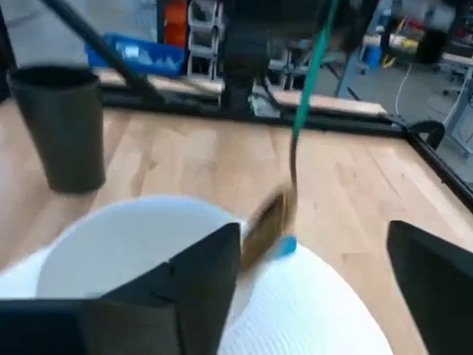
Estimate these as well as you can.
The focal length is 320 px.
Quick question, how long is the dark cup at (56, 93)? Roughly is fine.
0.14 m end to end.
Distance of the dark cup at (56, 93) from the lens? Roughly is fine.
Somewhere near 0.29 m.
